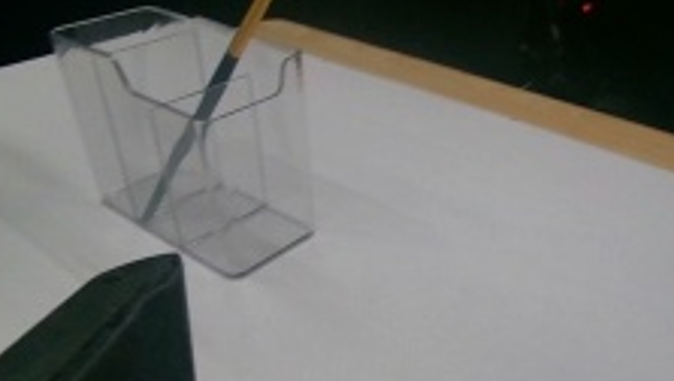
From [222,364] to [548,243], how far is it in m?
0.18

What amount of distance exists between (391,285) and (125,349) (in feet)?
0.84

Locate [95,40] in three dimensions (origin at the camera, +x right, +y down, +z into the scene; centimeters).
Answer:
(-12.6, -7.8, 36.8)

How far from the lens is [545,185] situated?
1.318 ft

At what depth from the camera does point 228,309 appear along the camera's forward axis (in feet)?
1.03

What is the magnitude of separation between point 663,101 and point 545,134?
1.42 meters

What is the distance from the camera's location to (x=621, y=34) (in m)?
1.79

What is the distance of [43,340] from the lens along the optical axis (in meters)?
0.07

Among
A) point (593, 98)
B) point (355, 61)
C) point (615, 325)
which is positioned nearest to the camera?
point (615, 325)

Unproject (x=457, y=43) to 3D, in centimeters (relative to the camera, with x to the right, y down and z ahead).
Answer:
(31.5, -37.6, 170.0)

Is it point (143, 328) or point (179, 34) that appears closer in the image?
point (143, 328)

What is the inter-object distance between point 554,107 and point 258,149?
0.33 meters

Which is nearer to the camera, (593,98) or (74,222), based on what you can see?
(74,222)

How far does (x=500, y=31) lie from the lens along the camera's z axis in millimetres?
1696

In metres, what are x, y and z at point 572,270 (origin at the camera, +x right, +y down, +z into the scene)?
(0.122, 0.041, 0.326)

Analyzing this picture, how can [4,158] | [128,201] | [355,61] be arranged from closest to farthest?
[128,201] < [4,158] < [355,61]

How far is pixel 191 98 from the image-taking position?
360mm

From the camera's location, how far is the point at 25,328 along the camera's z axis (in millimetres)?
310

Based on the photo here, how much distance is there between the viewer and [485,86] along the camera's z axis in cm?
59.4

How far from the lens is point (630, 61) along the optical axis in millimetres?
1773

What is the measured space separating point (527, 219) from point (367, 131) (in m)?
0.15

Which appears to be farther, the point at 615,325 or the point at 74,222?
the point at 74,222

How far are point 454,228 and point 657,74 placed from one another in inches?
61.11
